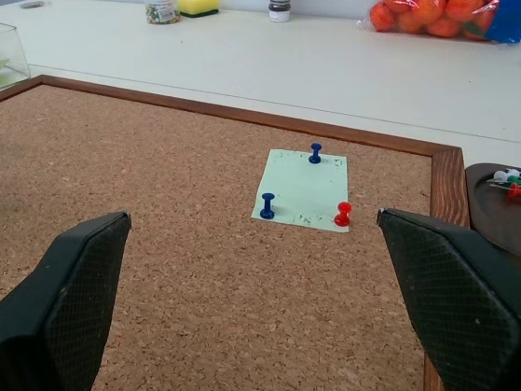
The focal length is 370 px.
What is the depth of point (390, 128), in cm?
30.8
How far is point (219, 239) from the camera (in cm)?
18.5
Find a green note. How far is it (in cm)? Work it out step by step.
Pixel: (301, 189)
Opposite edges: (262, 179), (347, 193)
Apparent size = sqrt((347 - 262)^2 + (193 - 179)^2) = 86 px
Physical size: about 5.1 cm
Distance = focal length * physical size / apparent size = 370 * 5.1 / 86 = 21.9 cm
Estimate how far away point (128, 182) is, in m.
0.227
